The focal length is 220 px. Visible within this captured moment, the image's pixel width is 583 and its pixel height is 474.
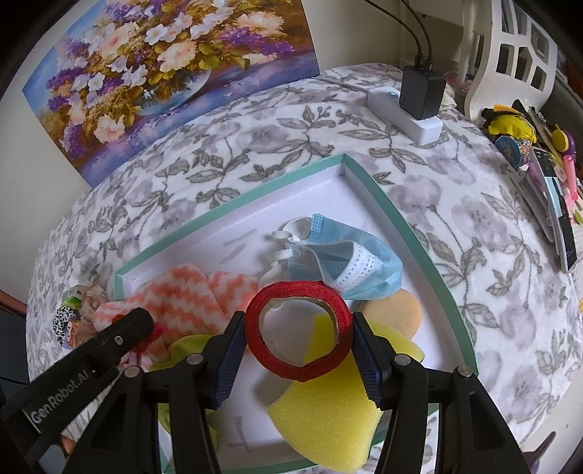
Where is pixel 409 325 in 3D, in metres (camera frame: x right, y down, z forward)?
(0.083, 0.050, 0.144)

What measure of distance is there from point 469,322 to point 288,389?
0.160 metres

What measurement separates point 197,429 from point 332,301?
86mm

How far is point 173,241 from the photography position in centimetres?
20.9

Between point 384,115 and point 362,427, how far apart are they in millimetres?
347

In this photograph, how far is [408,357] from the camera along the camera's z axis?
7.6 centimetres

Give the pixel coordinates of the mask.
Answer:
[350,255]

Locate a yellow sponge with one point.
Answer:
(328,419)

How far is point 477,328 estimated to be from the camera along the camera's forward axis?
142 millimetres

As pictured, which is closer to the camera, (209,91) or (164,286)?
(164,286)

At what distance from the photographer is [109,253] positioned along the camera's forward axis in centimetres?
25.7

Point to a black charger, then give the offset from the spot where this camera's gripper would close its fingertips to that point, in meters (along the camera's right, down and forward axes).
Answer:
[408,113], offset (0.144, -0.220, 0.088)

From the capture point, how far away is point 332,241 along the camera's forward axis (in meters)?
0.164

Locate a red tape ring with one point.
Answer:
(292, 292)

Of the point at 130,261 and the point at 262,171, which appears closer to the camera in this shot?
the point at 130,261

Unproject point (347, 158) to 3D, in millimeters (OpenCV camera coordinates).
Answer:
(50, -95, 199)

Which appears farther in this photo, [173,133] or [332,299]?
[173,133]

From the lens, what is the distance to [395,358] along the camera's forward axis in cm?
7.6

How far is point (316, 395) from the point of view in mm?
113

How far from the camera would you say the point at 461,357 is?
0.126 meters

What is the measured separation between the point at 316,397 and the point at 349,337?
45 millimetres
